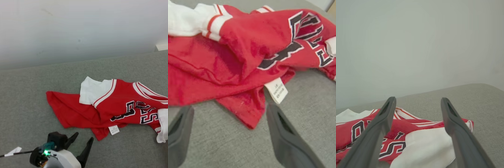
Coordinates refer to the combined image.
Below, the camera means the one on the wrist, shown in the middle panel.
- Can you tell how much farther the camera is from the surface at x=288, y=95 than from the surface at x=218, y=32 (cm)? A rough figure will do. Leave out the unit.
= 5
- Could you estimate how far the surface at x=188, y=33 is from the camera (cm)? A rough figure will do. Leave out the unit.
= 17
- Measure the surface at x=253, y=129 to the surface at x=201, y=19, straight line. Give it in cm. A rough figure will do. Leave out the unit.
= 11
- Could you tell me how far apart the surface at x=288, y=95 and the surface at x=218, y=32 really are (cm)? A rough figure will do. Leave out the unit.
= 11
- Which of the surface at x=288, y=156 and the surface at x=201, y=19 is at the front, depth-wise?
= surface at x=288, y=156
